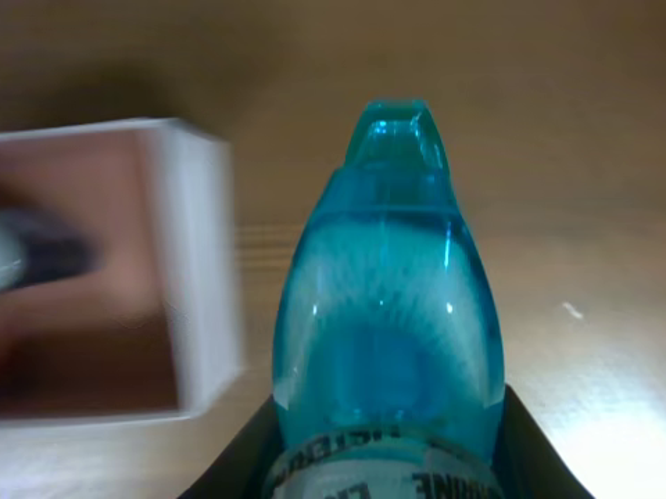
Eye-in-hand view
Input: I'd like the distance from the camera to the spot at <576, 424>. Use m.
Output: Approx. 0.355 m
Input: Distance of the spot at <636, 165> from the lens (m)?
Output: Approx. 0.333 m
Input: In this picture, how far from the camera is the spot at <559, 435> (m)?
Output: Approx. 0.357 m
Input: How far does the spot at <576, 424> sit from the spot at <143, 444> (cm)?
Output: Approx. 36.8 cm
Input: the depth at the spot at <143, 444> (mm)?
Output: Approx. 402 mm
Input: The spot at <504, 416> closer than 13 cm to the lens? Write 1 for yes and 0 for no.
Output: 1
